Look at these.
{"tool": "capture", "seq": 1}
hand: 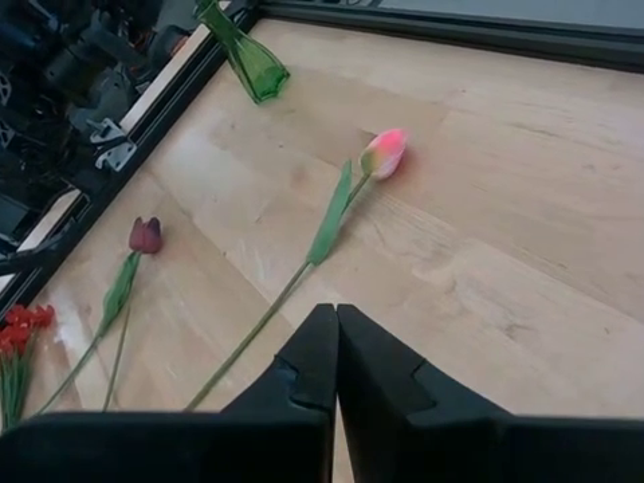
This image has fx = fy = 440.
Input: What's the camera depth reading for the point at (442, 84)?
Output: roughly 41 cm
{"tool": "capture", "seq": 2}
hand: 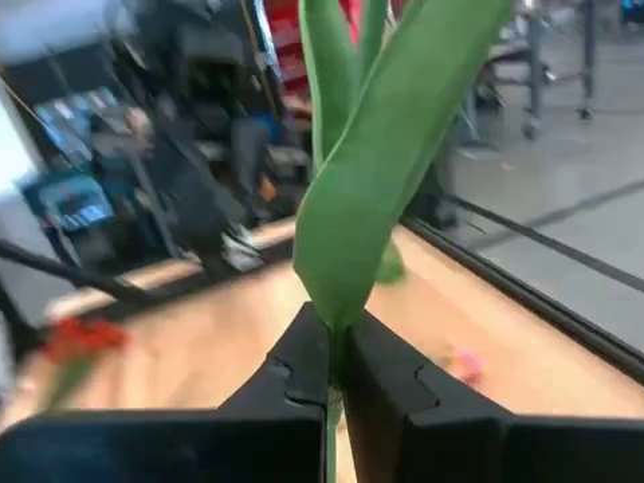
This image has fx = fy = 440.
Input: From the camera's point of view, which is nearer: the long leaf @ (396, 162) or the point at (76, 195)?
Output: the long leaf @ (396, 162)
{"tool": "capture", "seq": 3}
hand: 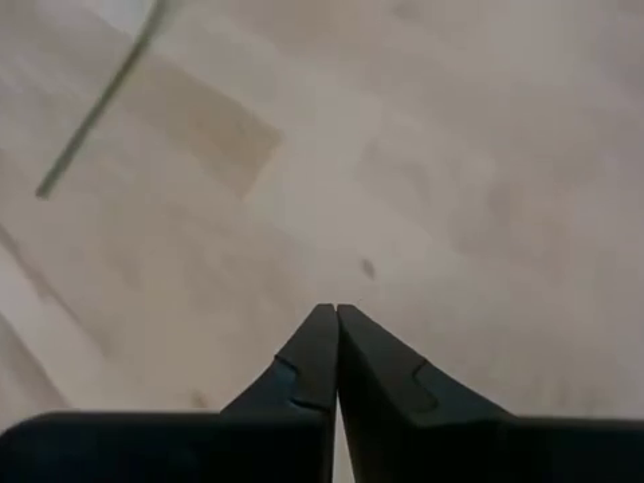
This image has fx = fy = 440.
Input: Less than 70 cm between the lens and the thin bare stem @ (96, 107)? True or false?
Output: true
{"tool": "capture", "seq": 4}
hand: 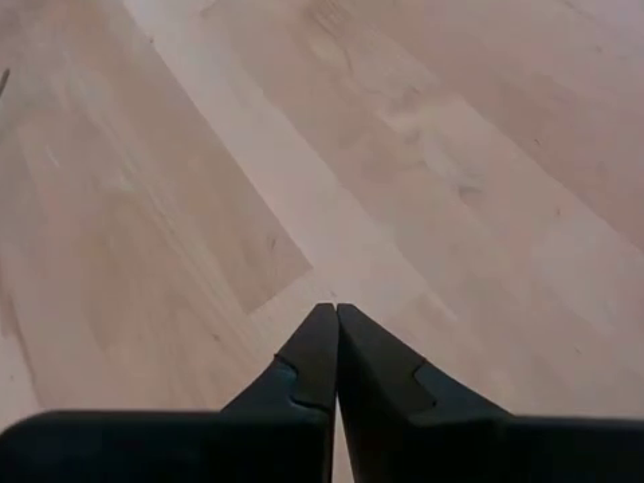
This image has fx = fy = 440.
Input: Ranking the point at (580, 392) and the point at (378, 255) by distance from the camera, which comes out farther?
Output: the point at (378, 255)
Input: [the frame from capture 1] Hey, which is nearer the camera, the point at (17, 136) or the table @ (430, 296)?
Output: the table @ (430, 296)
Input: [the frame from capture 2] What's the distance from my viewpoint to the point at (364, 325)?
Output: roughly 9 cm
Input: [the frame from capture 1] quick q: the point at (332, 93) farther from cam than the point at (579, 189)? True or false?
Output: true
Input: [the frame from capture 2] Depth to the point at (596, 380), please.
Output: roughly 45 cm
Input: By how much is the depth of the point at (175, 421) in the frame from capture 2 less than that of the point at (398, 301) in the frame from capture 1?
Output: 30 cm
